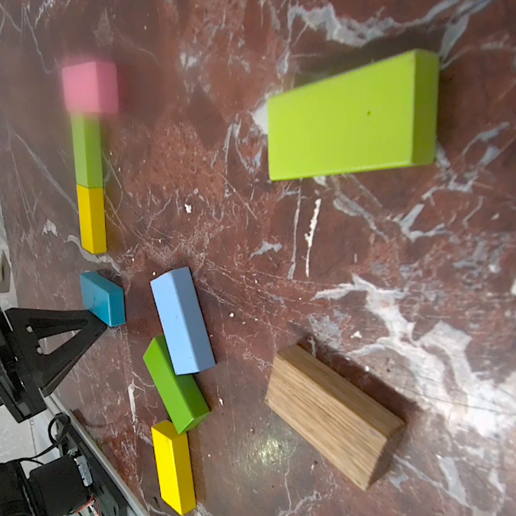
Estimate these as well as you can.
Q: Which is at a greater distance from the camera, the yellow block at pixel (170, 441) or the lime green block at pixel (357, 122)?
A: The yellow block
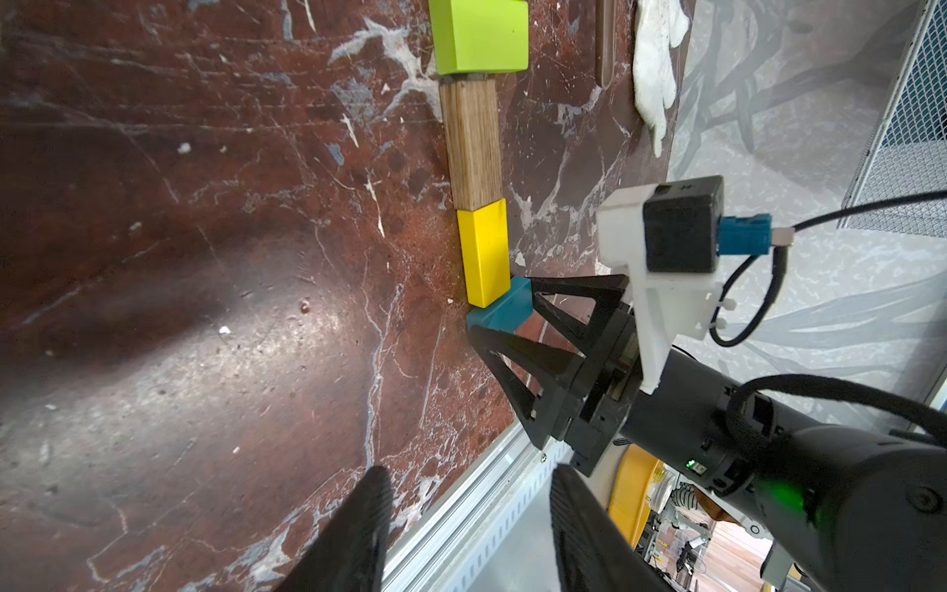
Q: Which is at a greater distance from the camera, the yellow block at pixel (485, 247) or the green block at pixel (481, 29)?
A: The yellow block
